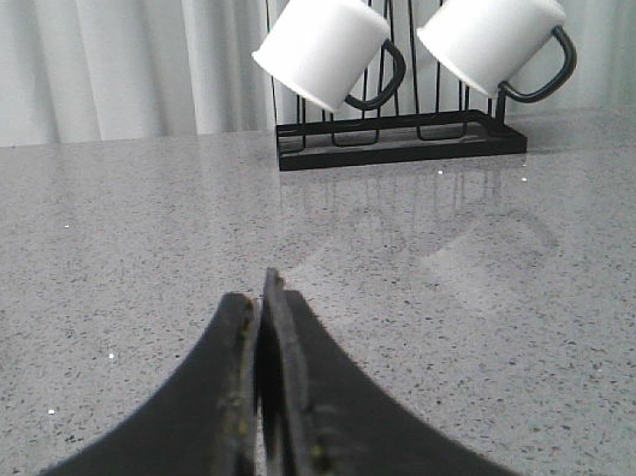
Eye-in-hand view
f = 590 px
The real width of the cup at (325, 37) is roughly 3.4 inches.
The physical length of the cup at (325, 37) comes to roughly 4.9 inches.
